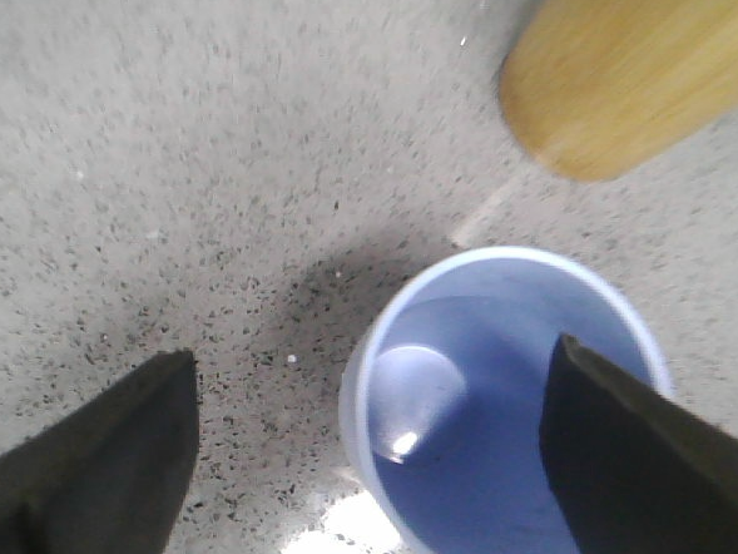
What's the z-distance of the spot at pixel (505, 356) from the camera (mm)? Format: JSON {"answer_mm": 215}
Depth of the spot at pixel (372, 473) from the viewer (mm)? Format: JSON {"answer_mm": 136}
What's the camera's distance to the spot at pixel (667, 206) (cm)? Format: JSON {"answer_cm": 28.4}
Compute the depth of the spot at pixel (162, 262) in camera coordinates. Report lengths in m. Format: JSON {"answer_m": 0.239}
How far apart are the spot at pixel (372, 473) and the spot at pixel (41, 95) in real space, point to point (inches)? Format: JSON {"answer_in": 8.0}
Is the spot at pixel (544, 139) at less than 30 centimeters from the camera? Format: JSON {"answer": true}
